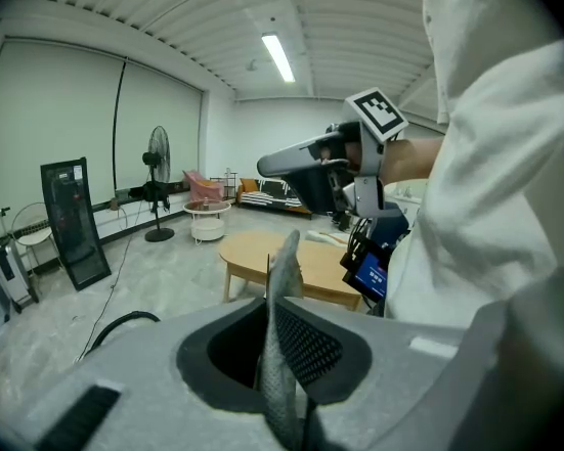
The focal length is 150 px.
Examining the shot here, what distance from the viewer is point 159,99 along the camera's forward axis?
5.356 feet

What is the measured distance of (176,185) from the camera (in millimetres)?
2593

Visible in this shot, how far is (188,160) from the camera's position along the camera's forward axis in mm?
2705

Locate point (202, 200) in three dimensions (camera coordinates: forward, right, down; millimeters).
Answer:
(1975, -1118, -345)

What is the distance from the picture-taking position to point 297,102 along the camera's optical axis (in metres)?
3.028

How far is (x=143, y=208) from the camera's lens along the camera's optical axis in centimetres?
183.8

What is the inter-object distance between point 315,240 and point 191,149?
3048mm

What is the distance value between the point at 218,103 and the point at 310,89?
6.740 ft

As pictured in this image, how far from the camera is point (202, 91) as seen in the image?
7.819ft

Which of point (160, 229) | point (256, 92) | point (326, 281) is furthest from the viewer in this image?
point (256, 92)

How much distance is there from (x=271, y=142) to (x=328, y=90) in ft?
5.801

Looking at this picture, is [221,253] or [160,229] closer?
[221,253]

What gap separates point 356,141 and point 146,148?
2.982m

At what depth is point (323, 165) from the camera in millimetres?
170

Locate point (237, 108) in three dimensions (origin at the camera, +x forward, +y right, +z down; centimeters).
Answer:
(333.2, -110.4, -307.1)

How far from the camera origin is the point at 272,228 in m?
2.602

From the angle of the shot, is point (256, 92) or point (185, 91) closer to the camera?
point (185, 91)

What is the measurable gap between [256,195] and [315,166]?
129.77 inches

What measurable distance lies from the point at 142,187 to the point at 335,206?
293.1 cm

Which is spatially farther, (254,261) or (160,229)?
(160,229)

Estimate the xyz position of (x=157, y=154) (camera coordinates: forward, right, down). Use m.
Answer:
(1.440, -1.525, -0.873)

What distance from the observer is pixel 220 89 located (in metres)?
2.619

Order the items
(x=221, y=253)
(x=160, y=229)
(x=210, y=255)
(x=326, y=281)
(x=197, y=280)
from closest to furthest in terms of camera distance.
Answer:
(x=326, y=281) → (x=221, y=253) → (x=197, y=280) → (x=210, y=255) → (x=160, y=229)
